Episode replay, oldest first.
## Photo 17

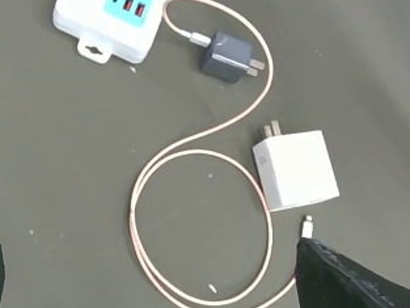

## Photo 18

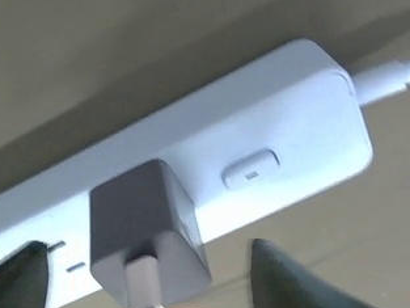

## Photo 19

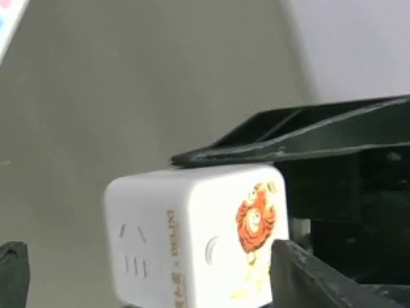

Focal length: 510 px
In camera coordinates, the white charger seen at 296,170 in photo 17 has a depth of 42 centimetres.
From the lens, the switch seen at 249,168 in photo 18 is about 17 centimetres away.
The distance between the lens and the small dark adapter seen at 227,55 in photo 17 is 43 centimetres.
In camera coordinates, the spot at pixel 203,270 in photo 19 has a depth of 18 centimetres.
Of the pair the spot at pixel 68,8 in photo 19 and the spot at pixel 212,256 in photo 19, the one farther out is the spot at pixel 68,8 in photo 19.
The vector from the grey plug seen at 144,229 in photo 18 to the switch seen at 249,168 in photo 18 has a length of 5 centimetres.
